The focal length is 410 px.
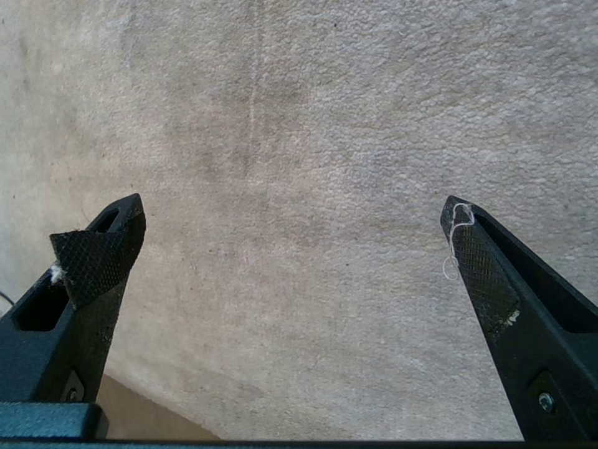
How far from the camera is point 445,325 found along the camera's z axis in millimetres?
332

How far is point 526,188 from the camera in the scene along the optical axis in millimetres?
276

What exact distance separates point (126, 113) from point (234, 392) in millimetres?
367

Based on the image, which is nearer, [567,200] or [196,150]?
[567,200]

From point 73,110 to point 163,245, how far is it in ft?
0.710

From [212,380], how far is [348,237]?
30.2cm

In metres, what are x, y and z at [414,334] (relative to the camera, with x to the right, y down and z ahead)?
(0.096, 0.093, 0.348)

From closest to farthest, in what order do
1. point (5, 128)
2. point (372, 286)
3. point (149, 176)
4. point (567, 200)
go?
point (567, 200) < point (372, 286) < point (149, 176) < point (5, 128)

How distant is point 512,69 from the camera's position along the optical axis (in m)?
0.261

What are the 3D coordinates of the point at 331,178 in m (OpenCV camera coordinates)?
(0.026, -0.038, 0.345)

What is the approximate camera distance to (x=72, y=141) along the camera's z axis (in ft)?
1.710

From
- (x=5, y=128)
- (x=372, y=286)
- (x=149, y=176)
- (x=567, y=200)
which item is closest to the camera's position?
(x=567, y=200)

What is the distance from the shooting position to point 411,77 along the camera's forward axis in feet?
0.953

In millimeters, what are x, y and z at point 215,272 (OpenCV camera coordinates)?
(-97, 56, 455)

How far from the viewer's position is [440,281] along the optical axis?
0.324 metres

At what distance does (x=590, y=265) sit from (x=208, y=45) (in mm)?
342

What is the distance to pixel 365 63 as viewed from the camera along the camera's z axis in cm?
30.3

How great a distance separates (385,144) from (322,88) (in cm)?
6.7

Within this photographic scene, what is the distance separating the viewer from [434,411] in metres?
0.361

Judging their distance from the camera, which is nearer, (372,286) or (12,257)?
(372,286)

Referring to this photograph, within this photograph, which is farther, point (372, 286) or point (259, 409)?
point (259, 409)

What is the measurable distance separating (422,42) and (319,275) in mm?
208

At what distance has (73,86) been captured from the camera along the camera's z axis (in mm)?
485
